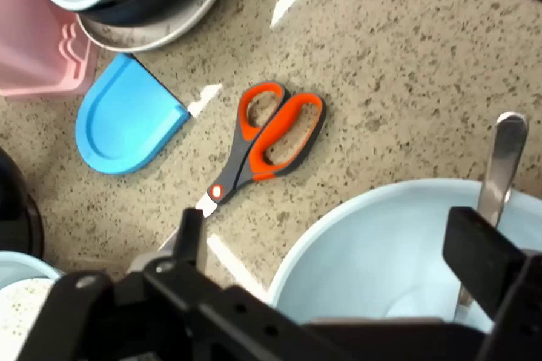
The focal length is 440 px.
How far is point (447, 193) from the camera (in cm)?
22.6
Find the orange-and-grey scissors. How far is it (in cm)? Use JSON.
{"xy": [249, 167], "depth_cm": 34.7}
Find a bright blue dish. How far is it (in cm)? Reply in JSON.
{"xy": [134, 115], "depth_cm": 41.6}
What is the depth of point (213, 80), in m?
0.39
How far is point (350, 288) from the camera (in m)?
0.28
